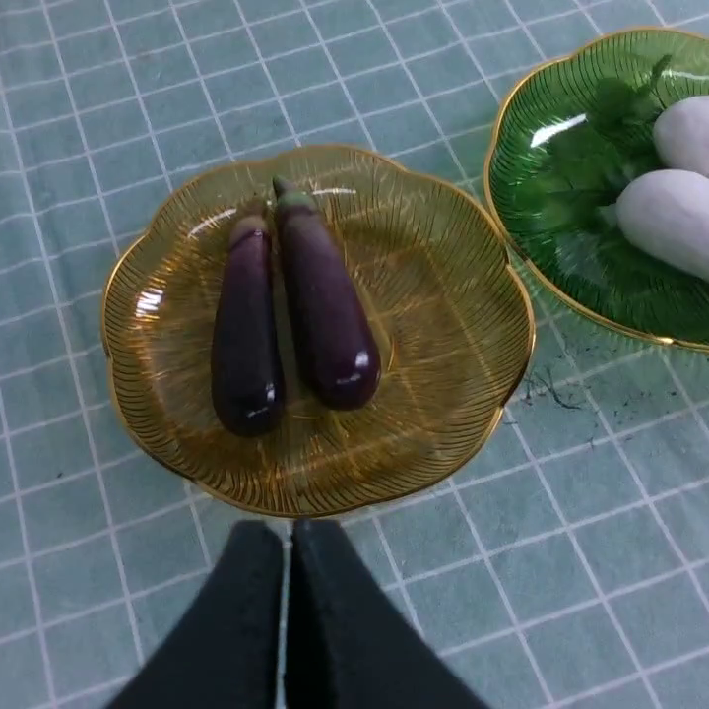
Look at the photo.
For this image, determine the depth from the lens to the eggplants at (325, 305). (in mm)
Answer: The camera is 504mm from the eggplants at (325, 305).
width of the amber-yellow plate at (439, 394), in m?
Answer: Maybe 0.246m.
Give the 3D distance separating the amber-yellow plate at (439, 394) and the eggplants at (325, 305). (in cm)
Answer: 8.6cm
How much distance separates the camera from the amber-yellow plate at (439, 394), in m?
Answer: Close to 0.520m.
